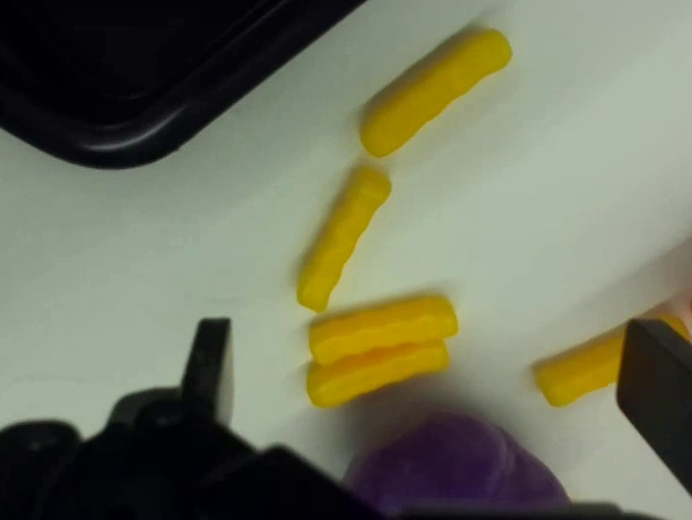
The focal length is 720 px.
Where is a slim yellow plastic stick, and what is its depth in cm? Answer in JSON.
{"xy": [368, 187], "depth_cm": 24.0}
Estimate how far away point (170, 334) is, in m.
0.270
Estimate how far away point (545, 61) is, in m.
0.229
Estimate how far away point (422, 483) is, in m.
0.241
